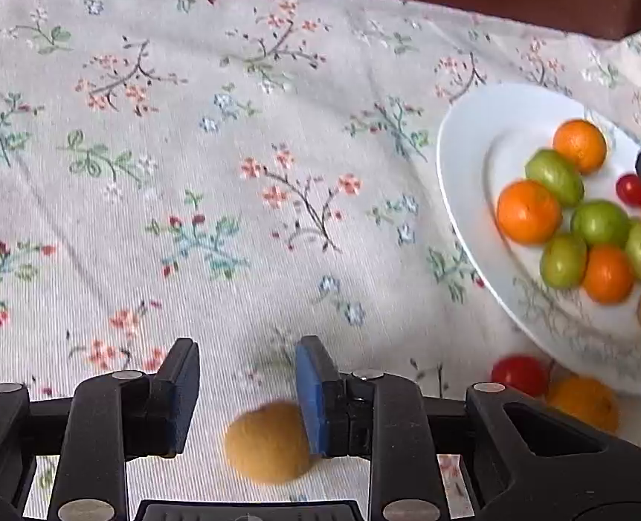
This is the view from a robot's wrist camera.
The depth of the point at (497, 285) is 233 mm.
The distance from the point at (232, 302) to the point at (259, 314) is 11 mm.
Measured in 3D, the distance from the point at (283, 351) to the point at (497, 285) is 97 mm.
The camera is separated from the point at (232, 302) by 209 mm.
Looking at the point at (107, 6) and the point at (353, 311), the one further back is the point at (107, 6).
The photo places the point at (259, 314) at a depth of 210 mm.
